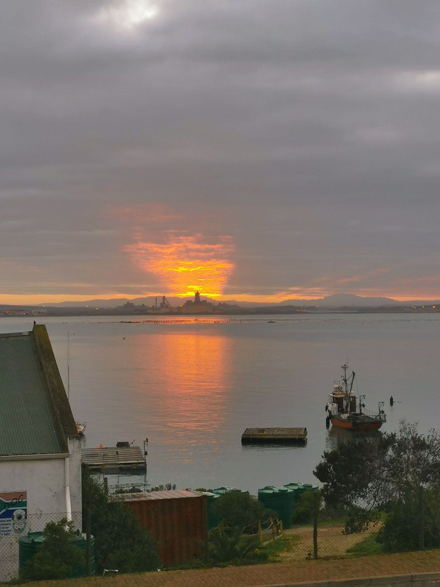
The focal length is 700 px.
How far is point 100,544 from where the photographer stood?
755 inches

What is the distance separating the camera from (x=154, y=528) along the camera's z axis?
78.4 feet

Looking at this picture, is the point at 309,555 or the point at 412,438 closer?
the point at 309,555

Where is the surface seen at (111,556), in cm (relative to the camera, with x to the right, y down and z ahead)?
(-276, 671, 1784)

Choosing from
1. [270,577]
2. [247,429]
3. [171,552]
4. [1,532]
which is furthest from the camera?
[247,429]

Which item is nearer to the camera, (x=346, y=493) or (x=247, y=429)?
(x=346, y=493)

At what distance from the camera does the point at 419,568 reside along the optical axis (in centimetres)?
1505

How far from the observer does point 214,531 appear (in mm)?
26703

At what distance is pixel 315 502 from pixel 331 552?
5.65m

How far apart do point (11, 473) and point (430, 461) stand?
62.4 ft

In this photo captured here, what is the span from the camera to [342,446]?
121 ft

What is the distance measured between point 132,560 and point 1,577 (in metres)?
4.70

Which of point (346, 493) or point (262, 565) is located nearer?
point (262, 565)

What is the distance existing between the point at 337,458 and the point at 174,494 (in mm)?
13036

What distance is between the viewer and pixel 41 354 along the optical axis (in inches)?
893

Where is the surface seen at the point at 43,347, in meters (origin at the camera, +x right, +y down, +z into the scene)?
(-5.77, 1.77, 22.89)

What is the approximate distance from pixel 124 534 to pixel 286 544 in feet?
22.1

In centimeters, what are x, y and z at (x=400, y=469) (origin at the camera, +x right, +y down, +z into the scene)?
(732, 714, 2834)

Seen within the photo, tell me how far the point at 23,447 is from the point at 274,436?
55225mm

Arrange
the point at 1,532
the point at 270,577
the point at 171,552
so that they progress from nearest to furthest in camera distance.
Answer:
the point at 270,577 < the point at 1,532 < the point at 171,552

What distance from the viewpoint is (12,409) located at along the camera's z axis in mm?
21172

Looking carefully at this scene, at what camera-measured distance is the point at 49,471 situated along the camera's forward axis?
1925 cm

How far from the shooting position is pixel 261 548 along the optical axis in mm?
22750
